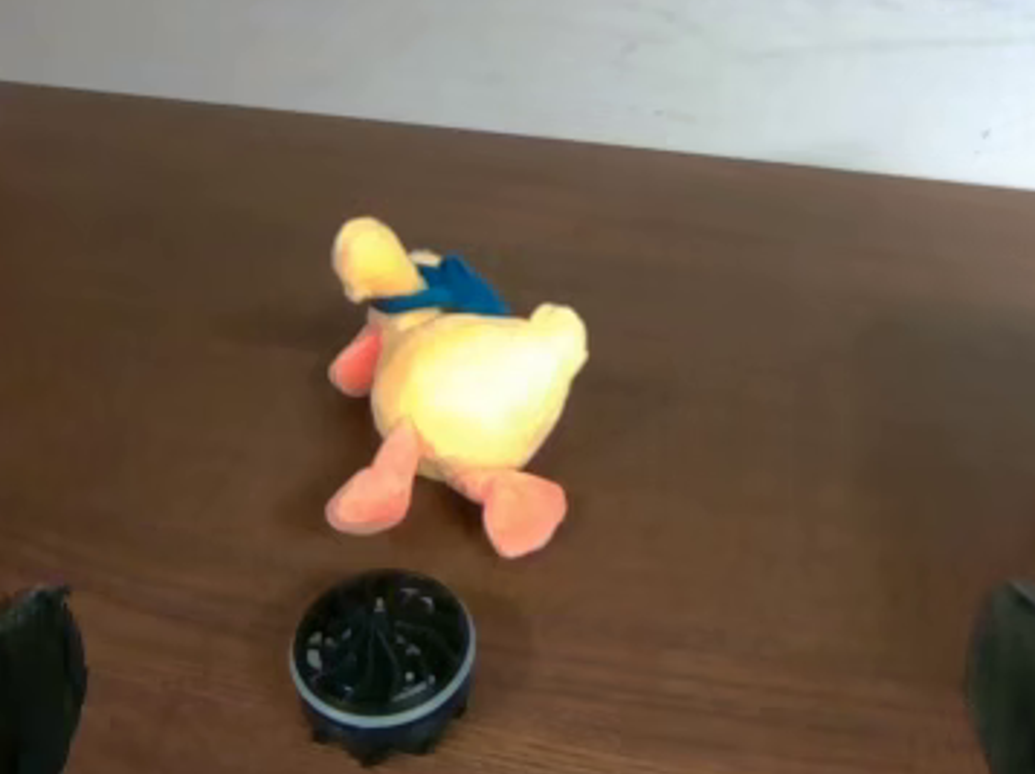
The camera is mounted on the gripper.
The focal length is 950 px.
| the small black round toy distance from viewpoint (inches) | 10 |
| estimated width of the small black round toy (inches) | 2 |
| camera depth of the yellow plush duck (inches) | 13 |
